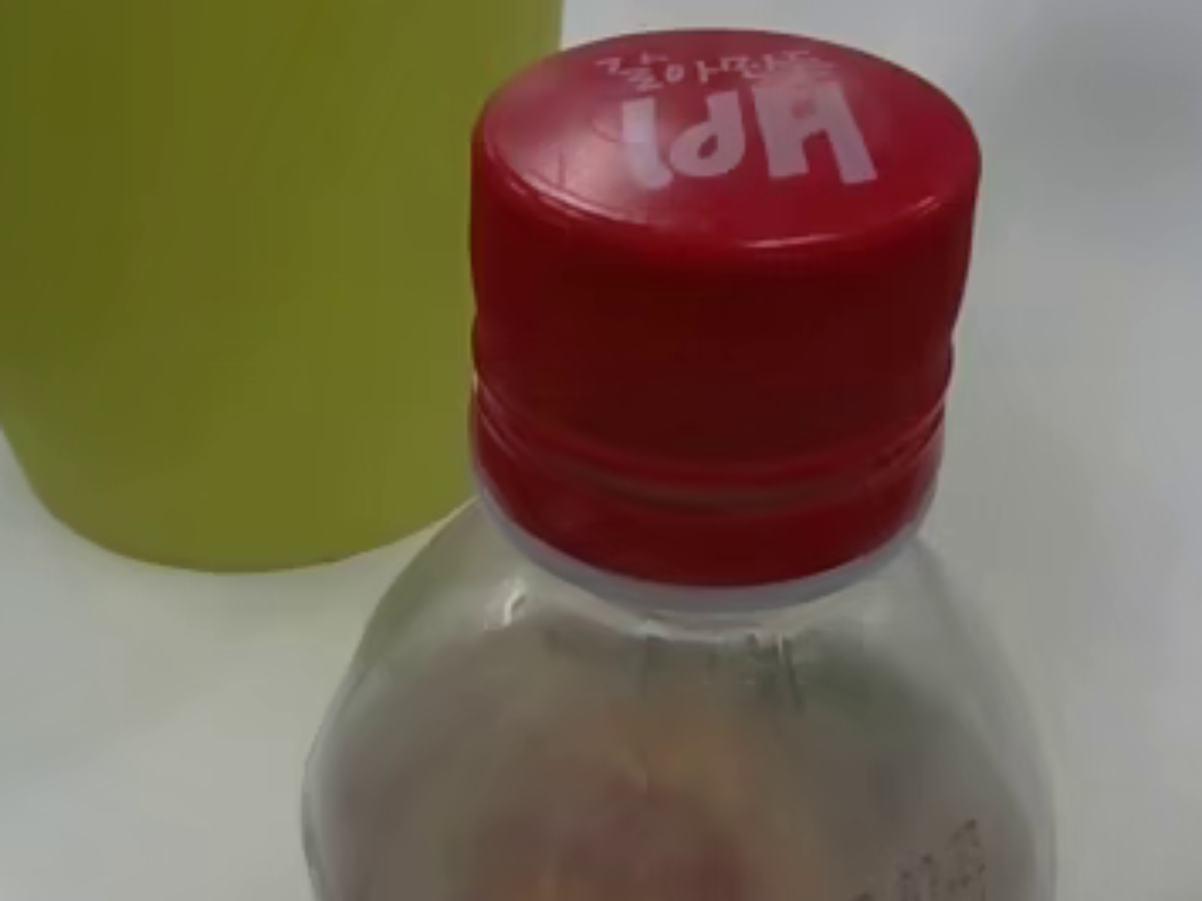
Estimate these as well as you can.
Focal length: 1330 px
The red cap @ <692, 303> is roughly 2.9 cm across.
Taking depth into account, the bottle @ <668, 858> and the red cap @ <692, 303> are 4.0 cm apart.
From the camera's viewpoint, the closer of the bottle @ <668, 858> and the red cap @ <692, 303> is the red cap.
